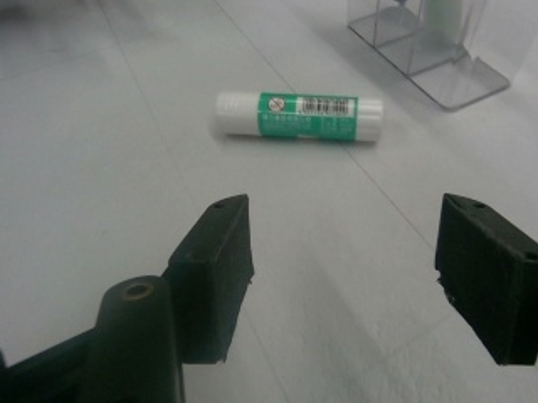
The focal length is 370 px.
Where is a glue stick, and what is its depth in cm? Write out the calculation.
Position in the image: (266, 113)
Opposite edges: (217, 112), (379, 119)
Size in the image = sqrt((379 - 217)**2 + (119 - 112)**2) = 162 px
Real size ~ 9.4 cm
Depth = focal length * real size / size in the image = 370 * 9.4 / 162 = 21.5 cm
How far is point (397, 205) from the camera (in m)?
0.195
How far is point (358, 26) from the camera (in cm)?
28.6
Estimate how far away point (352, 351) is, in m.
0.154
